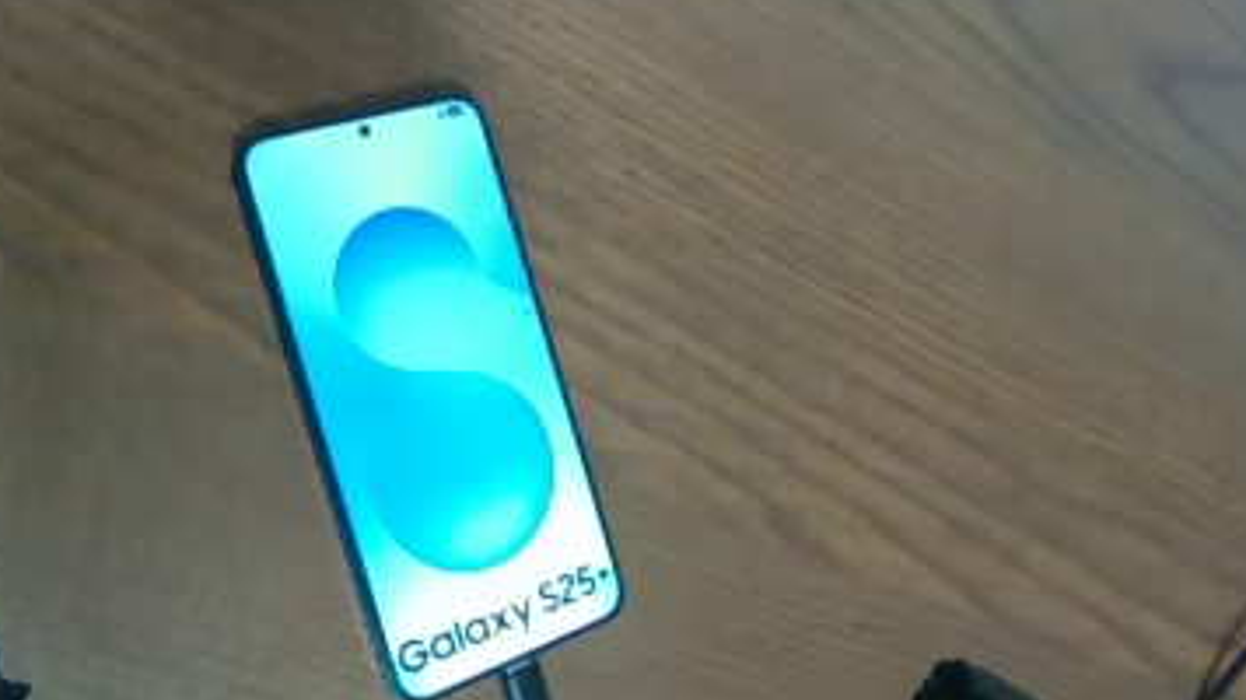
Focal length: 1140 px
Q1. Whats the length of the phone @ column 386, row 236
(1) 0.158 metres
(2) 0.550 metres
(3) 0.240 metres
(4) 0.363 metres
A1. 1

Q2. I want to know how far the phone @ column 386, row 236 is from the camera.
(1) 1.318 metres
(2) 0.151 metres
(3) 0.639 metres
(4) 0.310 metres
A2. 4

